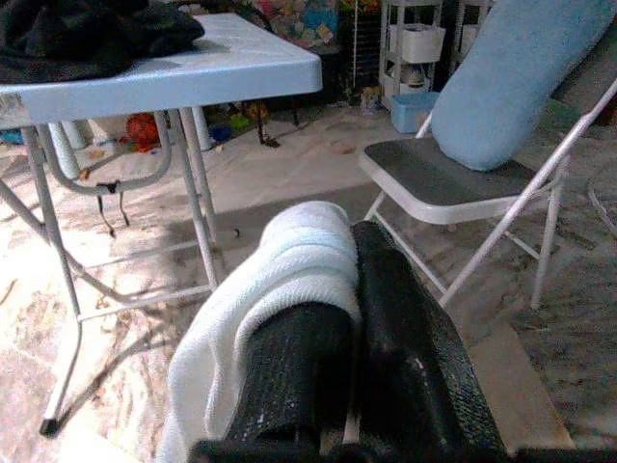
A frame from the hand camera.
Along the camera's viewing axis, the white cloth at (281, 290) is 64 millimetres out.
The picture puts pixel (437, 221) at a depth of 779 millimetres.
In camera coordinates, pixel (269, 56) has a depth of 511 millimetres.
By my estimate, pixel (550, 406) is 825 millimetres from the camera.
The z-distance from the camera to pixel (80, 25) is 426 millimetres.
